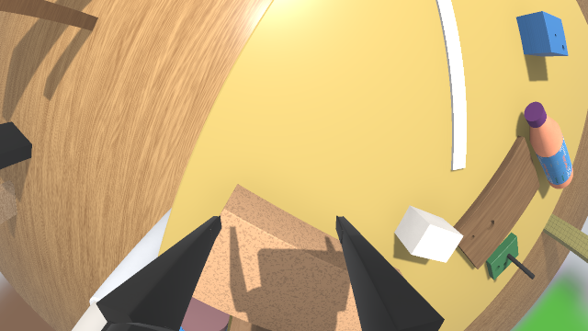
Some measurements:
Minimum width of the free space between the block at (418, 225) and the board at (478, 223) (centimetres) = 2.2
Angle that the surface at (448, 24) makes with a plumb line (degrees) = 89
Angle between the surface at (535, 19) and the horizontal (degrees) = 90
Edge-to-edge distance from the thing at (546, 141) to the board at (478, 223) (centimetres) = 0.8
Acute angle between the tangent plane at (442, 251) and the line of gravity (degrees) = 90
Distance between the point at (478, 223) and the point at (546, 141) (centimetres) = 14.0
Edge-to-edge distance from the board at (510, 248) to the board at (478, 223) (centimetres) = 1.6
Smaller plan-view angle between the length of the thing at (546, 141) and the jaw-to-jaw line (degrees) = 32
